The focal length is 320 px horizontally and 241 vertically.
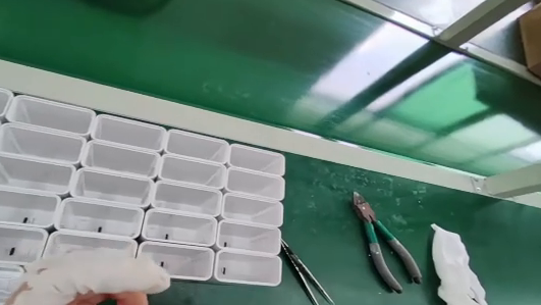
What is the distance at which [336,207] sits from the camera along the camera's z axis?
1.250ft

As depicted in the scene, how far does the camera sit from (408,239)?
1.347ft

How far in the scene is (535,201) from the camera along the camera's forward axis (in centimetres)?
63.8

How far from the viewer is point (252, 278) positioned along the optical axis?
26.8 centimetres

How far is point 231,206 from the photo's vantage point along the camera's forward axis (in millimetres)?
325

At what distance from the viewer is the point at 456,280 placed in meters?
0.379

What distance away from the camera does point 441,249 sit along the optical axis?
40.7 cm

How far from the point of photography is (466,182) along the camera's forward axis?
0.544m
